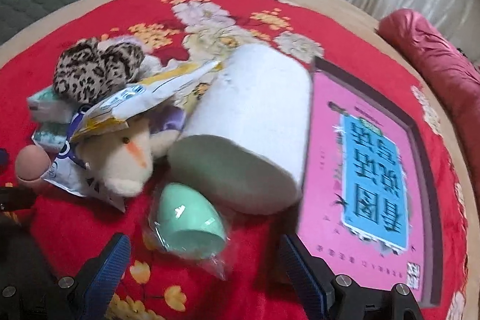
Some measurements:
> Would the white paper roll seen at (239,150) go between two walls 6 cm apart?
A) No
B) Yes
A)
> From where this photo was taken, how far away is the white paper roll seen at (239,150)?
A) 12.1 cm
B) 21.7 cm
A)
